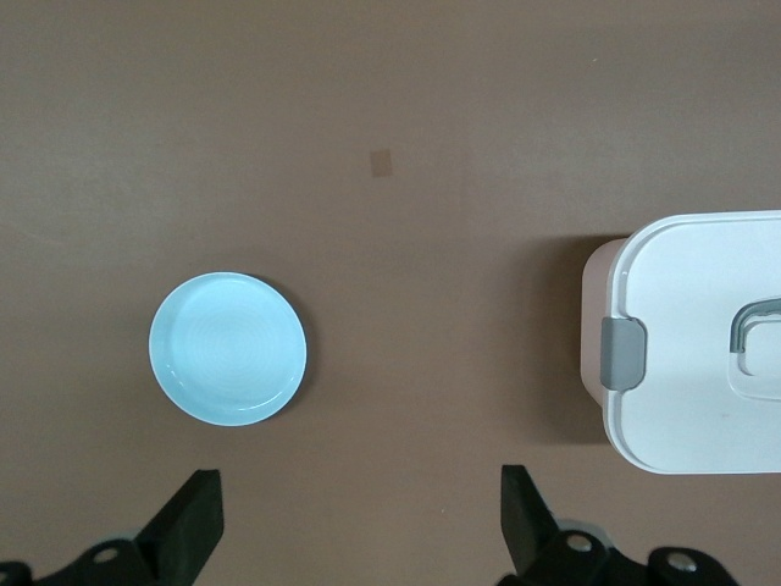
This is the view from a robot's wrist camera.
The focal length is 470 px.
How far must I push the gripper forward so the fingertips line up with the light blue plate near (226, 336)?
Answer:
Looks like 40.2 centimetres.
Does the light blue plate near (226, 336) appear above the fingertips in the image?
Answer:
Yes.
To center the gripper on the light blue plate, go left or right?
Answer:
I'm going with left.
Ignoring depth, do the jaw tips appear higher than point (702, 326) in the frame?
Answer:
No.
